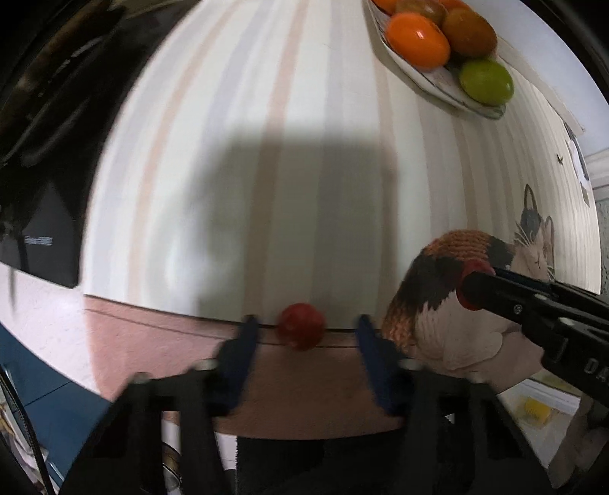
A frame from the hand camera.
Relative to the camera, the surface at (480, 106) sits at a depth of fourteen centimetres.
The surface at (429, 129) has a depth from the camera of sixteen centimetres.
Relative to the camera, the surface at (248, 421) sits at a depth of thirteen centimetres.
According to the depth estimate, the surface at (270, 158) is fourteen centimetres from the camera.
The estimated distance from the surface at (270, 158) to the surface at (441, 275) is fourteen centimetres.
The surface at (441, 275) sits fifteen centimetres from the camera.
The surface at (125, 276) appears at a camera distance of thirteen centimetres.
